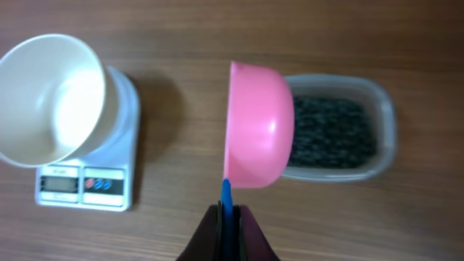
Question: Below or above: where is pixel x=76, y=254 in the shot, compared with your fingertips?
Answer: below

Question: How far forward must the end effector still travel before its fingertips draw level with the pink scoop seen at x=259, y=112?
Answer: 2.8 centimeters

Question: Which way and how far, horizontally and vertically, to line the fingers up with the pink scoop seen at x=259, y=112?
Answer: right 1.4 centimeters, up 3.4 centimeters

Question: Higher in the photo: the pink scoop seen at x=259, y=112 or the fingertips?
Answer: the pink scoop seen at x=259, y=112

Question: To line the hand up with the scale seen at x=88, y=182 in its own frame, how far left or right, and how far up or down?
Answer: left 21.2 centimeters, down 14.4 centimeters

